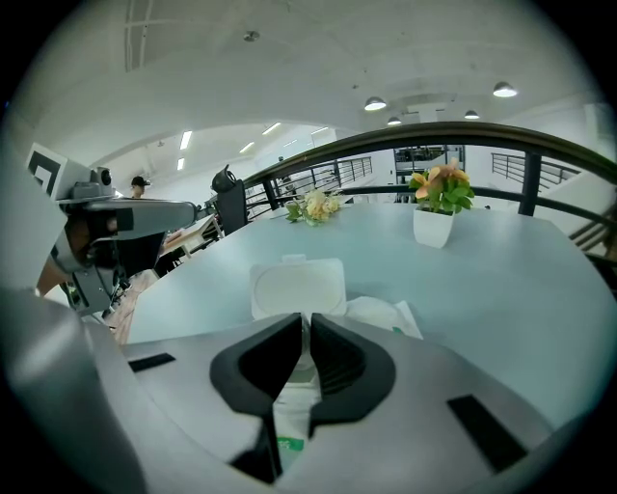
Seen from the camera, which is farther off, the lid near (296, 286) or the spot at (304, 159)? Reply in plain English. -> That's the spot at (304, 159).
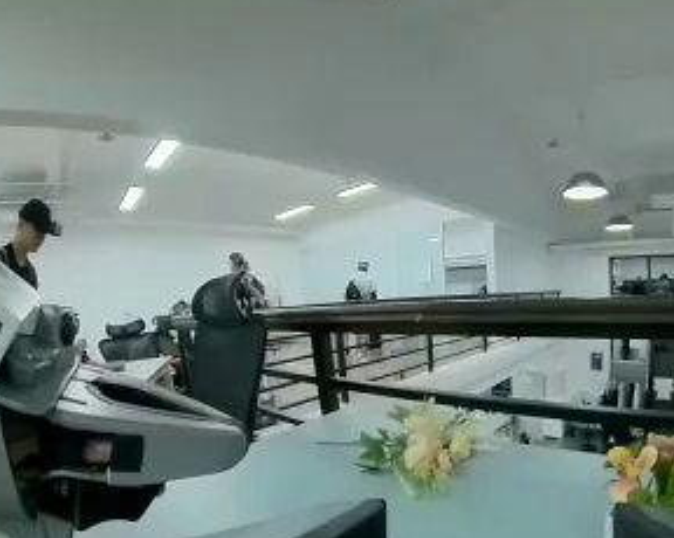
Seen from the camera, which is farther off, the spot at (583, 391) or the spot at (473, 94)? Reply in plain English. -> That's the spot at (583, 391).
